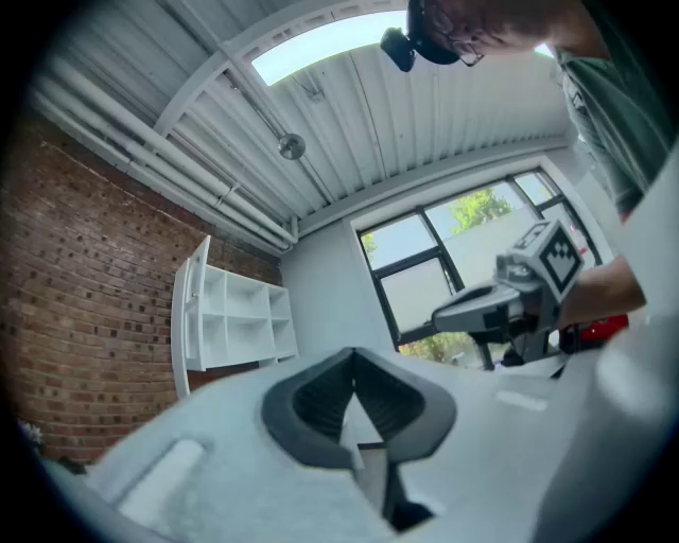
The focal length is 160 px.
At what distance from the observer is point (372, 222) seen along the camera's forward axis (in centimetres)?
229.6

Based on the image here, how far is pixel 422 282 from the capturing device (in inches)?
78.26

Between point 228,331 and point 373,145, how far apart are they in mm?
2310

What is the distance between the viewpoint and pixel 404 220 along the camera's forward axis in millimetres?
2299

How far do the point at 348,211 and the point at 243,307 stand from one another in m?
1.703

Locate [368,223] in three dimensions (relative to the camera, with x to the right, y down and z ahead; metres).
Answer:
(0.319, -0.659, 2.292)

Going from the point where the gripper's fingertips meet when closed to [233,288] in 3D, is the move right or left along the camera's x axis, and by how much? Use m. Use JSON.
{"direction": "left", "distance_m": 1.052}

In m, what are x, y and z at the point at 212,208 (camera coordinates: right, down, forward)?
(-1.267, -0.563, 1.199)

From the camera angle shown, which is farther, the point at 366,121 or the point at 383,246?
the point at 383,246

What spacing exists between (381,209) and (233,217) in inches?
69.58

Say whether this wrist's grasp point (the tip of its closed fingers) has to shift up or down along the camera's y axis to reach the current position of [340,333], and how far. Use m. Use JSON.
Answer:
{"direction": "down", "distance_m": 0.675}

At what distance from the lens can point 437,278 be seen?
194.3 centimetres

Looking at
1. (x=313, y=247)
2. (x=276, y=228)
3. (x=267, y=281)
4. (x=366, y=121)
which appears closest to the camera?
(x=366, y=121)

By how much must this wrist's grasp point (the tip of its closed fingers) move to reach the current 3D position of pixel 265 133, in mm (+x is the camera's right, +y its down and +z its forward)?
(-732, -1258, 974)

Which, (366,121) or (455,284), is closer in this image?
(366,121)

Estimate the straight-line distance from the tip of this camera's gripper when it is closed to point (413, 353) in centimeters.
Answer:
215.8

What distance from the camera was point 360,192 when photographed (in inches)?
81.73

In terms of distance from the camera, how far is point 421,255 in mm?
2029

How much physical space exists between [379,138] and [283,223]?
1658mm

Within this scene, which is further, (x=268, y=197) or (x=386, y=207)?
(x=386, y=207)

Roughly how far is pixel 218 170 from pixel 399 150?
1.986 m

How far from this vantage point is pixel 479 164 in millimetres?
1744

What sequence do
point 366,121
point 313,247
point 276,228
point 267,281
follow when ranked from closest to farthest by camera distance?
point 366,121 → point 276,228 → point 267,281 → point 313,247

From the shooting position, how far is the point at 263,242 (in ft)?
6.086

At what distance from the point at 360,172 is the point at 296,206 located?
36.89 inches

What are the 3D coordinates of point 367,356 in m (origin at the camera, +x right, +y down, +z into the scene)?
(0.013, 0.055, 0.091)

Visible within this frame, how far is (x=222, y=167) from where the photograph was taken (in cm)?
117.9
